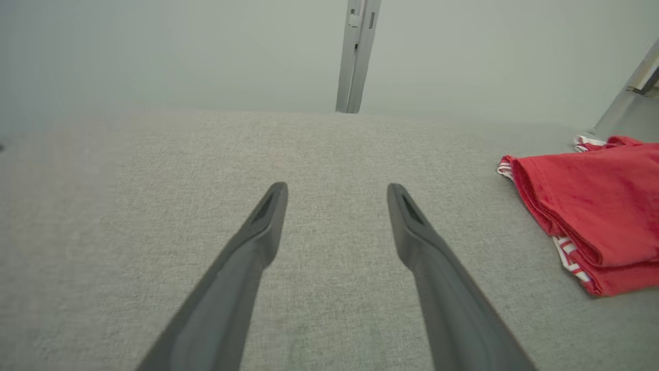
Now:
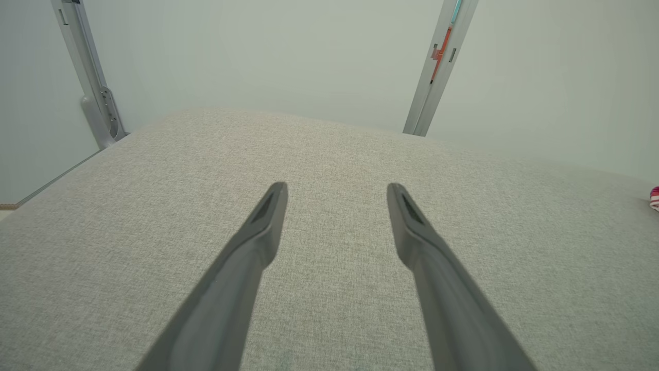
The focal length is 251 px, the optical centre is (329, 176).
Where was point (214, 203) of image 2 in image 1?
[74, 249]
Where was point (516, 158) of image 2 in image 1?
[443, 123]
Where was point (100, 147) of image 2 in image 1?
out of view
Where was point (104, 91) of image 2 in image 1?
out of view
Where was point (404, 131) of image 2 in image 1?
[337, 109]
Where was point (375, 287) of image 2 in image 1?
[285, 319]
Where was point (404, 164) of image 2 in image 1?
[324, 150]
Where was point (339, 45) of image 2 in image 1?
[247, 21]
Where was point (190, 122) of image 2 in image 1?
[57, 140]
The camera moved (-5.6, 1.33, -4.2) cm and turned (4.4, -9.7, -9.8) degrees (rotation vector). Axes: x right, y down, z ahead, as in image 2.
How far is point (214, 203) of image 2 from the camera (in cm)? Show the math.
Match in image 1: (74, 249)
Lens distortion: too large to triangulate
Estimated depth ≈ 25.4 cm
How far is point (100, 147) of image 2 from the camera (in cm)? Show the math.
Match in image 1: out of view, so can't triangulate
Estimated depth ≈ 74.5 cm
